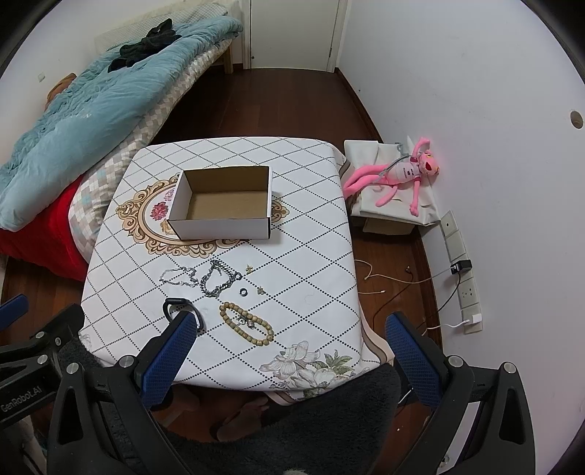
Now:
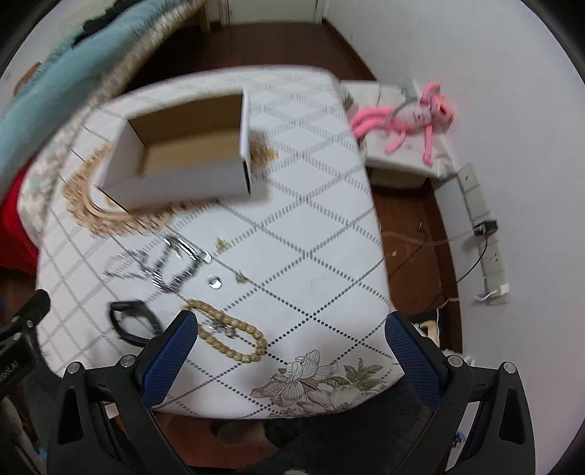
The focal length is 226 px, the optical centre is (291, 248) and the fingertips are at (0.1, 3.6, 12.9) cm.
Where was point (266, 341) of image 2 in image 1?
[273, 332]
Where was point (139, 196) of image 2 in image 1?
[194, 232]
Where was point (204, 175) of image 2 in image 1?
[242, 224]
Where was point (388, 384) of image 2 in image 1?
[357, 372]
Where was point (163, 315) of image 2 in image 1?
[204, 311]
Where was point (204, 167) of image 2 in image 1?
[244, 220]
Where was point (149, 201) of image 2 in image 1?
[201, 237]
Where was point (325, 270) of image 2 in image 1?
[315, 290]
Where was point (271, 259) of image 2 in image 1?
[281, 280]
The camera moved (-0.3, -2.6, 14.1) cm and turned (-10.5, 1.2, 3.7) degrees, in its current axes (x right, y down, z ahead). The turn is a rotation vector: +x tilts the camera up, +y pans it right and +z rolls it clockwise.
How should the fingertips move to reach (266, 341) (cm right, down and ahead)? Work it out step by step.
Match in image 1: (273, 332)
Lens distortion: small
Without the rotation = (273, 332) rotated by (10.5, -1.2, -3.7) degrees = (273, 289)
Disparity in y = 289 − 341 = -52 px
Pixels from centre = 289 − 248 = 41 px
Depth = (focal length × move down − pixels from centre × move ahead) / disparity = (226 × (-2.6) − 41 × 14.1) / (-52) = (-587.6 − 578.1) / (-52) = -1165.7 / (-52) = 22.4 cm
Right of the camera ≈ -2.6 cm
Down from the camera ≈ 9.9 cm
Offset = (right, down, depth) − fingertips = (-2.6, 9.9, 22.4) − (0.1, 3.6, 12.9) = (-2.7, 6.3, 9.5) cm
Between the fingers? no
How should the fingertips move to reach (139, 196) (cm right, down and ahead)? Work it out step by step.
Match in image 1: (194, 232)
Lens distortion: too large to triangulate
Depth ≈ 22.4 cm
Right of the camera ≈ -18.4 cm
Down from the camera ≈ -6.4 cm
Offset = (right, down, depth) − fingertips = (-18.4, -6.4, 22.4) − (0.1, 3.6, 12.9) = (-18.5, -10.0, 9.5) cm
Between the fingers? no
